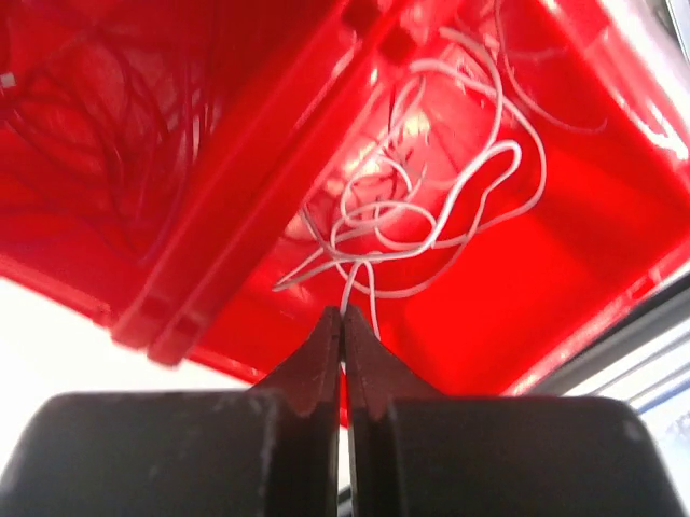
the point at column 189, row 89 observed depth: 15.3 centimeters
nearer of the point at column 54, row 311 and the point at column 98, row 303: the point at column 98, row 303
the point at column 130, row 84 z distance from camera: 14.9 centimeters
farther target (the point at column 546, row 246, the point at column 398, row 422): the point at column 546, row 246
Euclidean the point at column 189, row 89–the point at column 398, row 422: 15.5 centimeters
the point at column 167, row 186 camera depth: 17.0 centimeters
